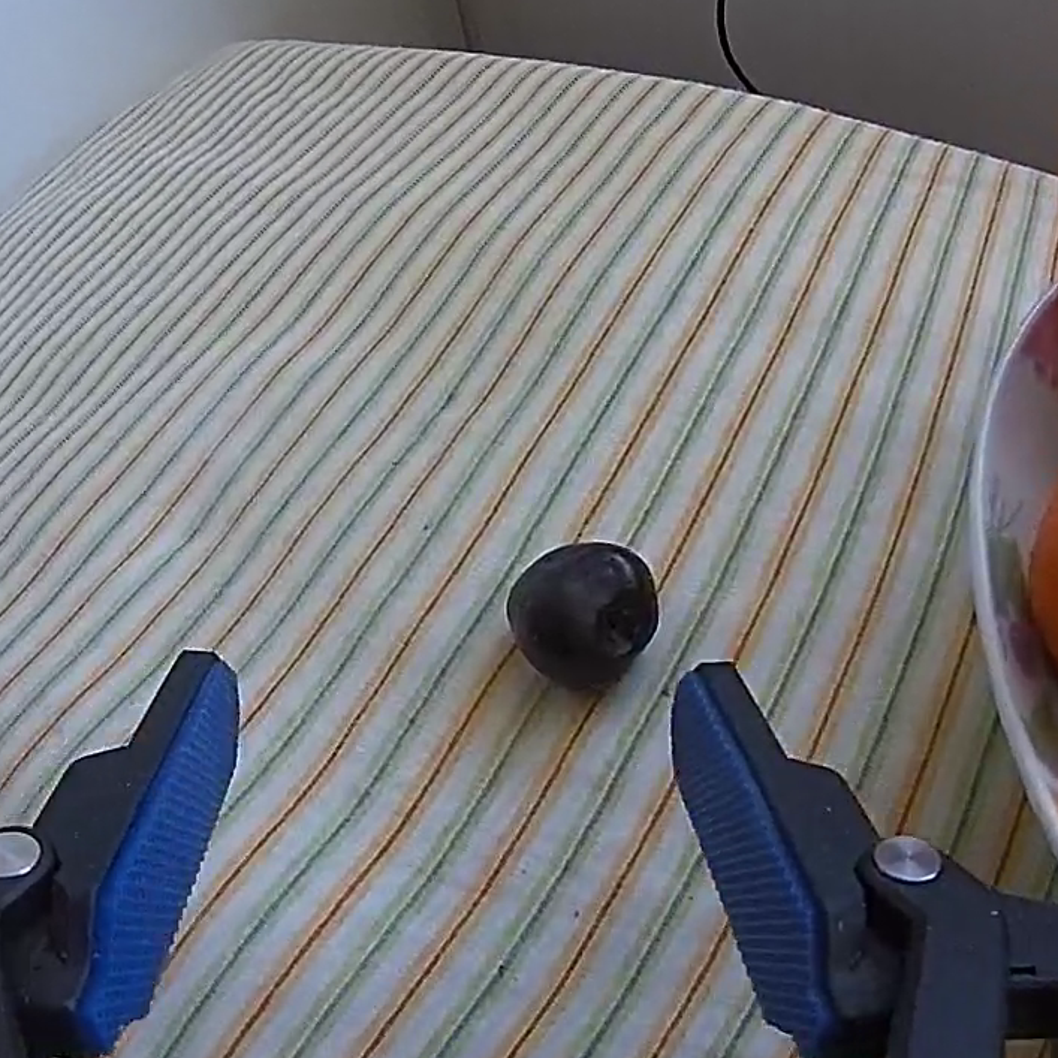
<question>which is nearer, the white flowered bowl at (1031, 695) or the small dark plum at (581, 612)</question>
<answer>the white flowered bowl</answer>
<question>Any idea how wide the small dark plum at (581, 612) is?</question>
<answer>roughly 2.4 centimeters</answer>
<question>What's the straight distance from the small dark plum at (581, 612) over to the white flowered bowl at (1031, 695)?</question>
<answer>roughly 7.0 centimeters</answer>
